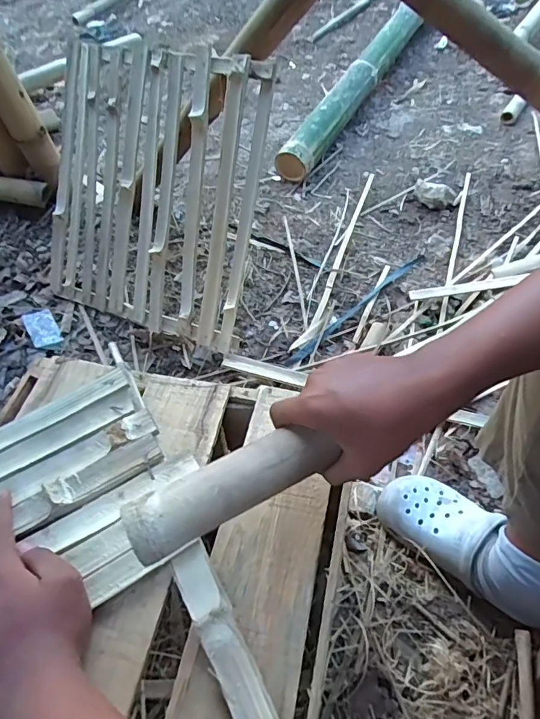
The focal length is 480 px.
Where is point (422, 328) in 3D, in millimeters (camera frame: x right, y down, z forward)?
(293, -60, 927)

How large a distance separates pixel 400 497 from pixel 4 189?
1.097 meters

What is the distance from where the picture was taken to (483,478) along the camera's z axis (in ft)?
2.515

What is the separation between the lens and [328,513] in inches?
17.01

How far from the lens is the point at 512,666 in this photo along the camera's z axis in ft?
2.072

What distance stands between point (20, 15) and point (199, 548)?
2.458 metres

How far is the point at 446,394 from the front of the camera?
0.337 m

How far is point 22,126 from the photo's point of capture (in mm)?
1064

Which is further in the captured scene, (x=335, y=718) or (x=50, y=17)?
(x=50, y=17)

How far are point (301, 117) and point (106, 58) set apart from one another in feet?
2.175

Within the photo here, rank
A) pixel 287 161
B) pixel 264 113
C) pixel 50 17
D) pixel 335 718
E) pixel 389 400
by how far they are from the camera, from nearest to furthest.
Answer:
pixel 389 400 < pixel 335 718 < pixel 264 113 < pixel 287 161 < pixel 50 17

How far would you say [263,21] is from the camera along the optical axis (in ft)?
2.523

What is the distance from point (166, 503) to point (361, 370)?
0.175 meters

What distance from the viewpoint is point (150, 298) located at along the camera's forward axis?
3.160ft

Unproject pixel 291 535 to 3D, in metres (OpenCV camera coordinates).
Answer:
(0.019, 0.154, 0.422)

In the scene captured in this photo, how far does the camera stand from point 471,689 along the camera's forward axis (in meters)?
0.609

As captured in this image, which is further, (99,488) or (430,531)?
(430,531)

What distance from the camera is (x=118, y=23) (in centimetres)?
190.3

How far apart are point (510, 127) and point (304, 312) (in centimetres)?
77.0

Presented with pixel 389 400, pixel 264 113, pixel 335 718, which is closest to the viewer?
pixel 389 400

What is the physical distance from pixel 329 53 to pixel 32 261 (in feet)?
3.811

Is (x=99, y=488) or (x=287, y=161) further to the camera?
(x=287, y=161)

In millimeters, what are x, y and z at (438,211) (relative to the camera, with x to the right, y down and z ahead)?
(390, -344, 1114)
